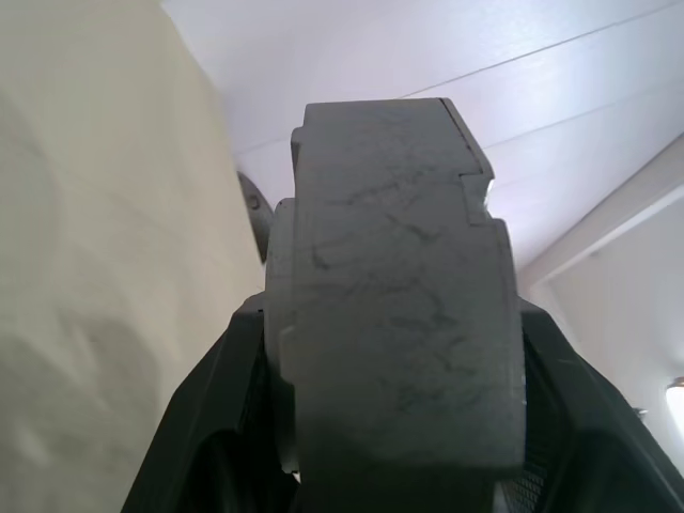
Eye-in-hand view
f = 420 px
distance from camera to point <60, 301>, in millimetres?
222 mm

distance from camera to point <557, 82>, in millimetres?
911 mm

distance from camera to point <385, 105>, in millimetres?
92 mm

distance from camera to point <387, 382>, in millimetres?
59 mm

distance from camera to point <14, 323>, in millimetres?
188 mm

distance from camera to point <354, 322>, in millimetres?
61 mm

